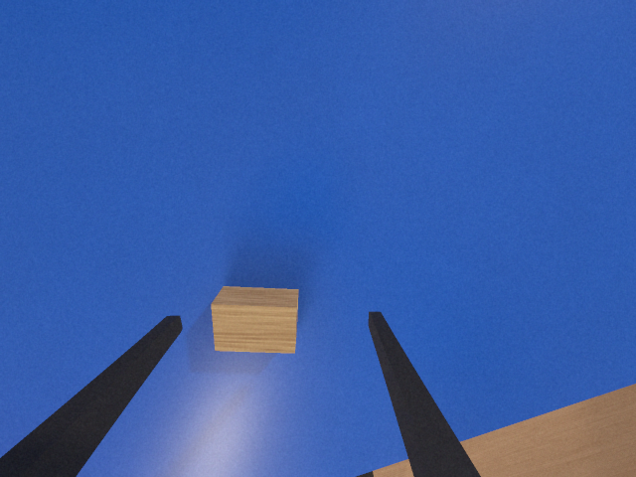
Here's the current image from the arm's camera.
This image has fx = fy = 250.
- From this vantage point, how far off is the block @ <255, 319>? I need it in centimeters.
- I'd say 16.0 cm.
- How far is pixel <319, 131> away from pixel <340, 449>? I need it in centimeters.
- About 28.1 cm.
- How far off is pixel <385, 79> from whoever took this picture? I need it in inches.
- That's 5.5 in.
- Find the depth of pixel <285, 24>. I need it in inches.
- Roughly 5.1 in from the viewpoint.
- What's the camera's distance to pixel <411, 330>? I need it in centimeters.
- 19.4 cm or so.
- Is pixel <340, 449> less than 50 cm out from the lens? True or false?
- true
